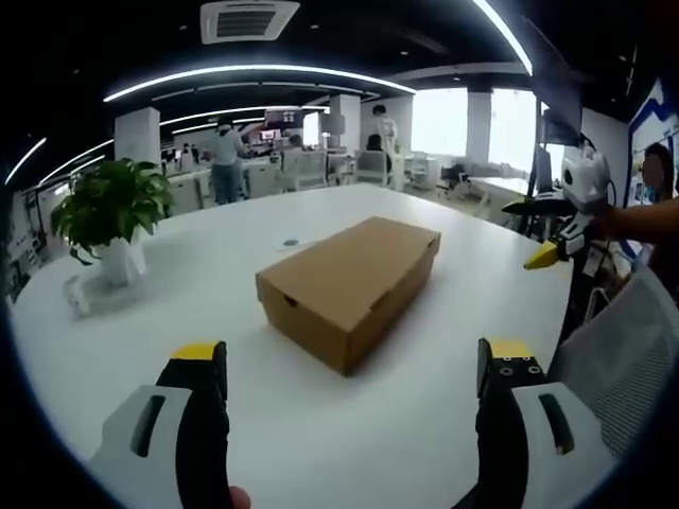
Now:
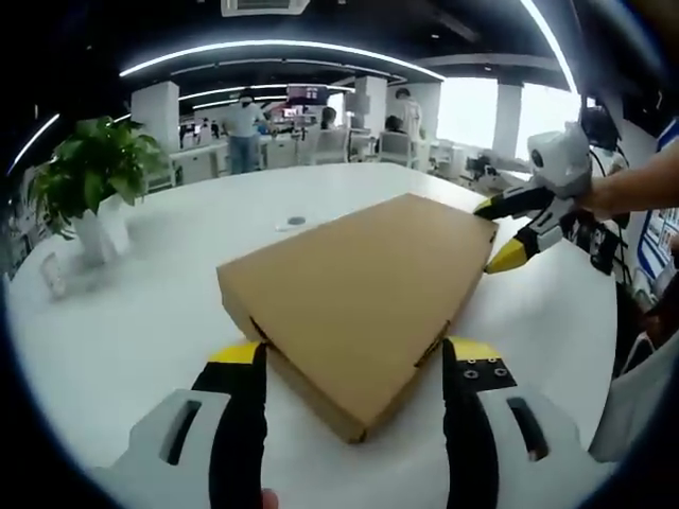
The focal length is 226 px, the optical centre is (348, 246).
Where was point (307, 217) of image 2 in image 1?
[299, 240]
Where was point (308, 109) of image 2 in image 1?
[285, 132]
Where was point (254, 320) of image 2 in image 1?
[287, 299]
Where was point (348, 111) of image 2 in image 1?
[324, 132]
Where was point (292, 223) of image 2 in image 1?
[288, 244]
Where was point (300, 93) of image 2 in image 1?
[278, 118]
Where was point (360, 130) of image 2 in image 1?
[336, 150]
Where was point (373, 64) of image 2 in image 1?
[347, 82]
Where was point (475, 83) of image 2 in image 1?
[446, 93]
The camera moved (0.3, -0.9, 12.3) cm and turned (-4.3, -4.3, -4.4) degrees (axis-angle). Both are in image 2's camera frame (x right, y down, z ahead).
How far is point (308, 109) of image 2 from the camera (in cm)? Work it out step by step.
Match in image 1: (285, 132)
Lens distortion: too large to triangulate
Depth ~ 299.0 cm
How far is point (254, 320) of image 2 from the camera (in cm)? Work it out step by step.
Match in image 1: (287, 299)
Lens distortion: too large to triangulate
Depth ~ 11.9 cm
